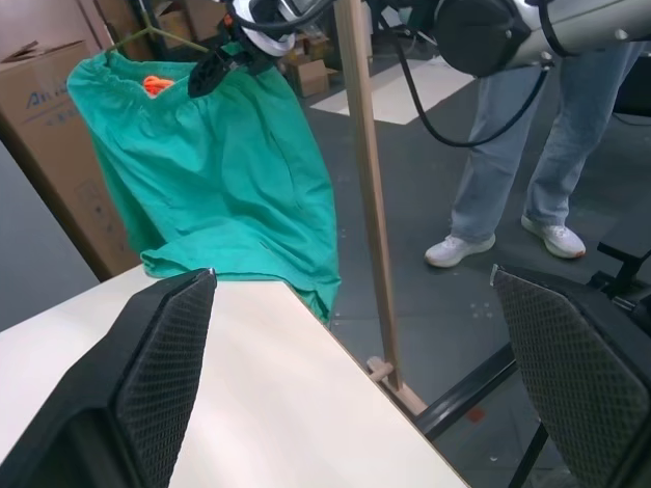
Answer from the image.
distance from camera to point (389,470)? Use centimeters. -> 27
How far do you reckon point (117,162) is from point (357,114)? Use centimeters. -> 40
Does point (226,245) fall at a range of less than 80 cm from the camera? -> yes
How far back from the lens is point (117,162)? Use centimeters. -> 50
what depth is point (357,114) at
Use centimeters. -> 72
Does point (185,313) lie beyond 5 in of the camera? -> no
